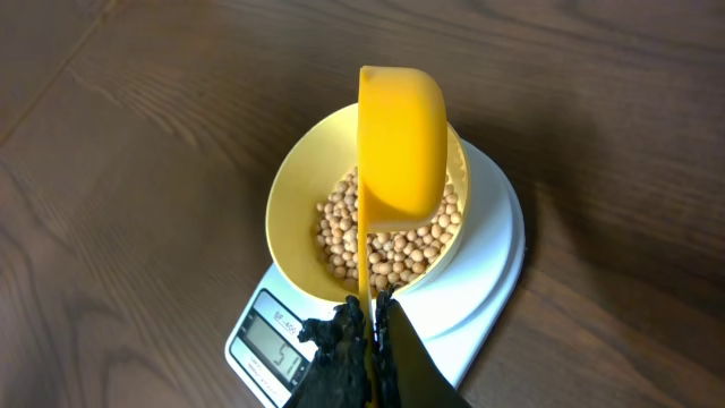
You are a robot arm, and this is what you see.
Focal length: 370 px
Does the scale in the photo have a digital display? Yes, there is a small digital display on the front of the scale.
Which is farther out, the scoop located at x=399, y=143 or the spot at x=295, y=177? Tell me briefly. The spot at x=295, y=177 is the farther one.
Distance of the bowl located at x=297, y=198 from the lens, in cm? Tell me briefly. Looks like 23.5 centimeters.
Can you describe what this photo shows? A yellow bowl of small, round, tan beads or seeds sits on a white digital kitchen scale. A yellow scoop-like utensil is held over the bowl by dark gripper fingers at the bottom of the view. Everything rests on a brown surface with a wood-grain pattern.
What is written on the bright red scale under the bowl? The scale under the bowl is white, not red.
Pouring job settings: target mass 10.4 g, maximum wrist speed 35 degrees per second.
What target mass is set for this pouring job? The target mass is 10.4 g.
